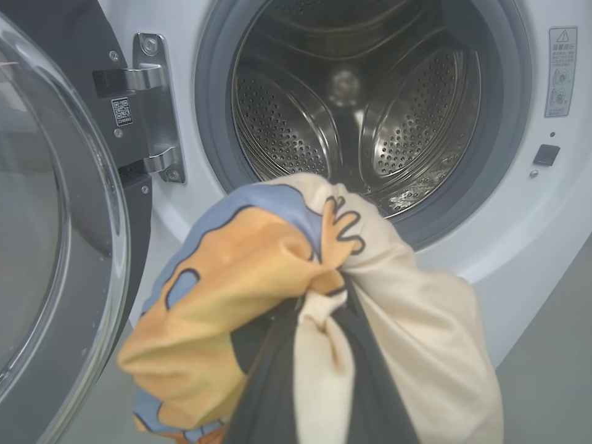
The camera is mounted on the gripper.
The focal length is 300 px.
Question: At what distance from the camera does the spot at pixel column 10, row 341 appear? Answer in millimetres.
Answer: Maybe 212 mm.

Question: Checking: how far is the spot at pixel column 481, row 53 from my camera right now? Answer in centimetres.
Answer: Roughly 27.1 cm from the viewpoint.

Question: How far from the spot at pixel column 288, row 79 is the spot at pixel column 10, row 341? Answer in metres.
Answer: roughly 0.521 m

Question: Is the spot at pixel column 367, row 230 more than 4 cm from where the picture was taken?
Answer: Yes

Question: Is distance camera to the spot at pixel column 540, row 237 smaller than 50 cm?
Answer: Yes

